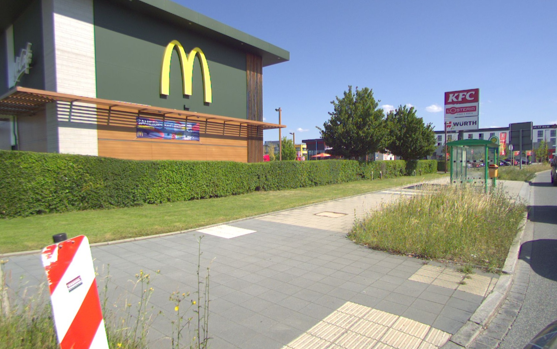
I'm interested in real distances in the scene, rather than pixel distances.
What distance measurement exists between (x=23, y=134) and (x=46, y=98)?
5581 millimetres

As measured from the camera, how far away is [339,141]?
23.4 m

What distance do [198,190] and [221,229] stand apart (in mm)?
5246

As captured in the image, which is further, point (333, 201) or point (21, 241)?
point (333, 201)

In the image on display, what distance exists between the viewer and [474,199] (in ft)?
29.4

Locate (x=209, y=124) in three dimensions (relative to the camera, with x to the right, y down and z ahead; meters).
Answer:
(-4.25, -2.95, 20.34)

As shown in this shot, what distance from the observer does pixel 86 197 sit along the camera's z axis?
31.9 feet

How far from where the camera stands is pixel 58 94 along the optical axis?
43.1ft

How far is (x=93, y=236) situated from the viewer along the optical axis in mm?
6401

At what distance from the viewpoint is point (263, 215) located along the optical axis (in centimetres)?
925

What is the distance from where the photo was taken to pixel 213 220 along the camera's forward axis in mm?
8416

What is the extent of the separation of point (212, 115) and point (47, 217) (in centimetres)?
1182

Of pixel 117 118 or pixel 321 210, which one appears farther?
pixel 117 118

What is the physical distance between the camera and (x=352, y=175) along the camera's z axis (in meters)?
22.1

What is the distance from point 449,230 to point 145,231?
6178 mm

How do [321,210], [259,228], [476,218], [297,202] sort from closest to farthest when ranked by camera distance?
[476,218] → [259,228] → [321,210] → [297,202]

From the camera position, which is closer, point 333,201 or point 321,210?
point 321,210

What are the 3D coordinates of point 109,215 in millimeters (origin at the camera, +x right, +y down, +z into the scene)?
(-4548, 1055, 8831)

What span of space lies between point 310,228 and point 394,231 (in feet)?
6.47

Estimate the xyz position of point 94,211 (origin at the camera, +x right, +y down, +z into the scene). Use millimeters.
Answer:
(-5244, 1019, 9325)

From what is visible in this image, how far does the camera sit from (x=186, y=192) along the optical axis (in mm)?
12034

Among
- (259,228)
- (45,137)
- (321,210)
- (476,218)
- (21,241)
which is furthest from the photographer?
(45,137)

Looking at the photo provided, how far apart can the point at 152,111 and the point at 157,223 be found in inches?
443
